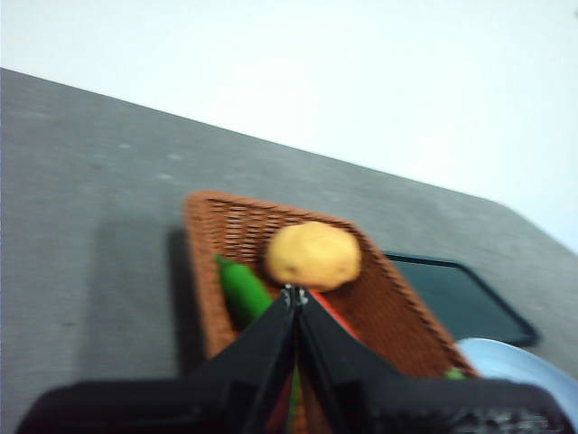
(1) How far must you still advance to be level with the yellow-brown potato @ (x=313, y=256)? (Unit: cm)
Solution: 21.4 centimetres
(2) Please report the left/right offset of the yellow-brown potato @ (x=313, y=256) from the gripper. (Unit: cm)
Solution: 1.5 centimetres right
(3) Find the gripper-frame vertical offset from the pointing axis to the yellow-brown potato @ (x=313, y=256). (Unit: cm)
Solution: 8.4 centimetres down
